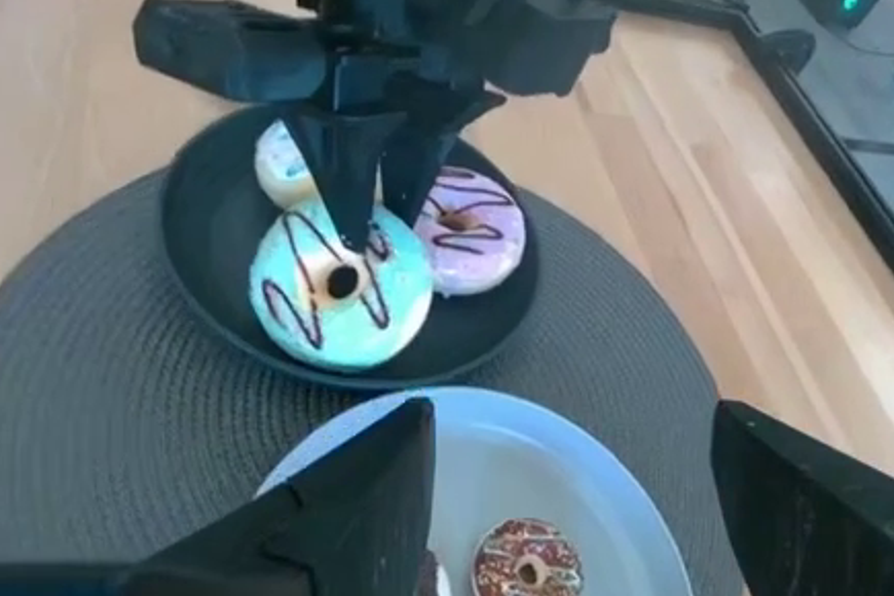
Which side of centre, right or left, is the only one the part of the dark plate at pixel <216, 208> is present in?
left
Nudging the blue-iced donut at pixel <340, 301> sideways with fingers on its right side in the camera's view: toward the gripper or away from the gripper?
away from the gripper
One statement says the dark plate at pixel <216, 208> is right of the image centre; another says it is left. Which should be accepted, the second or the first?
the second
